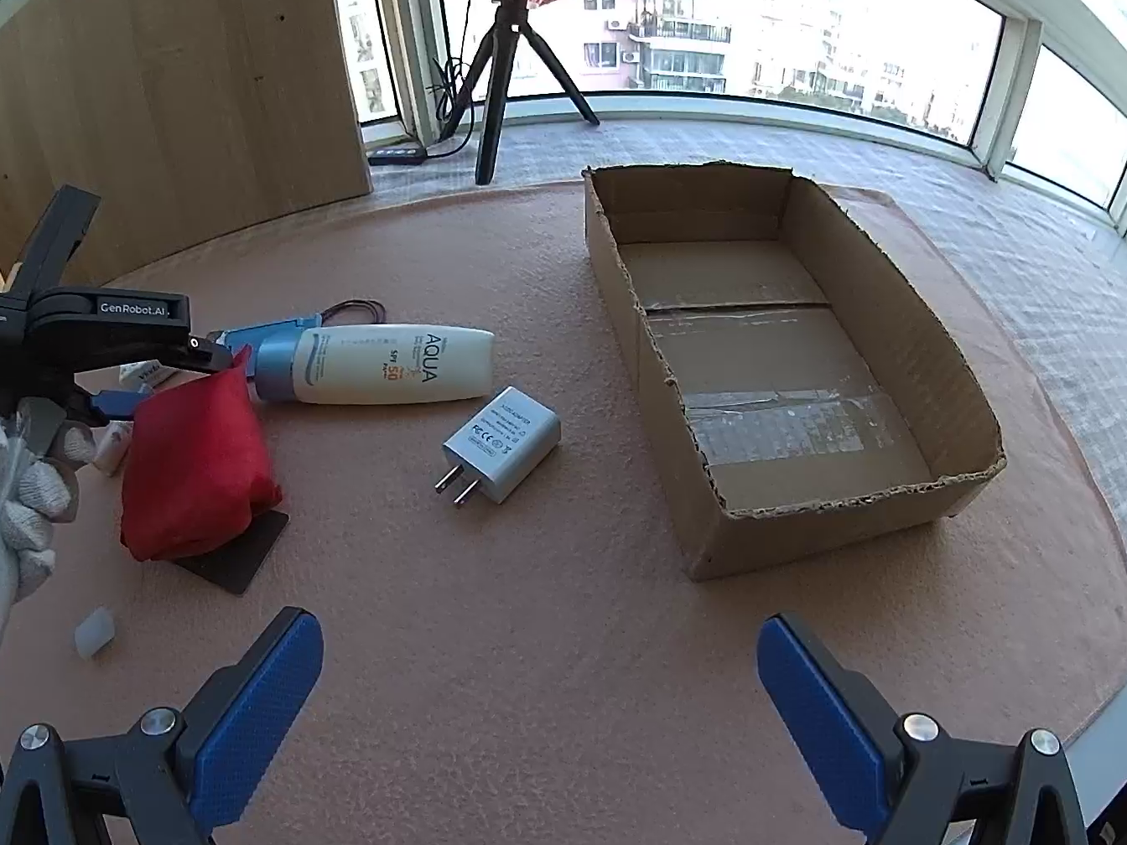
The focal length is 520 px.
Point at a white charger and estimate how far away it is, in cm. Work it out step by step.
Pixel: (514, 432)
Edges: (465, 423), (523, 479)
Apparent size = √((523 - 465)² + (479 - 423)²) = 81 px
Physical size ≈ 3.8 cm
Depth = focal length × physical size / apparent size = 520 × 3.8 / 81 = 24.4 cm
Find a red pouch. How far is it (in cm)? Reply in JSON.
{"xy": [197, 466], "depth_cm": 21.8}
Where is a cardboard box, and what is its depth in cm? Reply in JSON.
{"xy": [817, 413], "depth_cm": 25.7}
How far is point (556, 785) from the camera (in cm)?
17.5
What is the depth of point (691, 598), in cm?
21.5
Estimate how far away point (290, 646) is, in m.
0.090
